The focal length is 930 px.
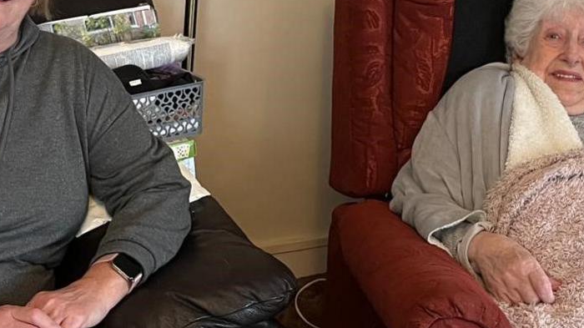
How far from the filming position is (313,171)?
2649 mm

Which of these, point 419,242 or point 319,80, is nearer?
point 419,242

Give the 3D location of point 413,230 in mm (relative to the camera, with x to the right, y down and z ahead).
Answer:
(237, 130, 1828)

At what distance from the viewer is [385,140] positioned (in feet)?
6.65

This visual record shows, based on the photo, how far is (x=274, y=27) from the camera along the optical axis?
2.43 meters

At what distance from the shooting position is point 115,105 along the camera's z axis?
161 cm

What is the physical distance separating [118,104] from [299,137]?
40.2 inches

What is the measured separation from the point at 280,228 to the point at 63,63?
3.95 ft

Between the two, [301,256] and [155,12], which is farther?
[301,256]

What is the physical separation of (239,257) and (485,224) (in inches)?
21.1

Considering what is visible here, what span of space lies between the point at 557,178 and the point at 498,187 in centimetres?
12

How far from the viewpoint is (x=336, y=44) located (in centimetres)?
209

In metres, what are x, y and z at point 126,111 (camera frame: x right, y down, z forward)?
(-0.29, -0.09, 1.63)

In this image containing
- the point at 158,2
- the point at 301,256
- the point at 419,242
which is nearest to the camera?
the point at 419,242

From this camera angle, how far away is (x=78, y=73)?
1.59 metres

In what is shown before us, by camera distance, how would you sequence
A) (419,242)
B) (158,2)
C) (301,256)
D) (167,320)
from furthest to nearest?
(301,256) > (158,2) > (419,242) > (167,320)

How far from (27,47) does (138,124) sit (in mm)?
231

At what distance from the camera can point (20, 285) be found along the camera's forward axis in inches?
59.8

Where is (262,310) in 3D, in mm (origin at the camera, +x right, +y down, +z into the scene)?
(-46, 228, 1444)

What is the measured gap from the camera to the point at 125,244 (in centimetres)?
150

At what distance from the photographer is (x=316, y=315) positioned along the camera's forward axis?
8.40 ft

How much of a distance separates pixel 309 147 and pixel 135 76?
3.02 ft

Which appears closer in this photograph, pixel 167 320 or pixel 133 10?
pixel 167 320
